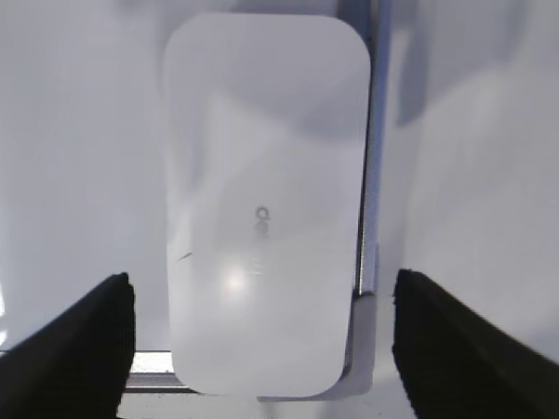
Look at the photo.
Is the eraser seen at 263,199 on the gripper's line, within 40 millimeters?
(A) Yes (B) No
A
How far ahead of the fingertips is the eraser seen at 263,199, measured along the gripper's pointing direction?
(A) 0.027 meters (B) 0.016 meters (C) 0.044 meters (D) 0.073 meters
A
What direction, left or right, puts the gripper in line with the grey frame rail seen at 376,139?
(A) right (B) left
A
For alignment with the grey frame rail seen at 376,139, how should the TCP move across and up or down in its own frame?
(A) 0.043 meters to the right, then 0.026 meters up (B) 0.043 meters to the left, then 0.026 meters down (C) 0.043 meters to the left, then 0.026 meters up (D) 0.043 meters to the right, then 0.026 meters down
A
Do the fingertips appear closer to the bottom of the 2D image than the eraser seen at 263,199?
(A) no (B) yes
B
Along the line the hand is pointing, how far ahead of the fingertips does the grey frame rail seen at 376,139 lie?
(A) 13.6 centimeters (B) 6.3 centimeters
B
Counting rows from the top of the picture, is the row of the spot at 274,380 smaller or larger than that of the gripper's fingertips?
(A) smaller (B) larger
B
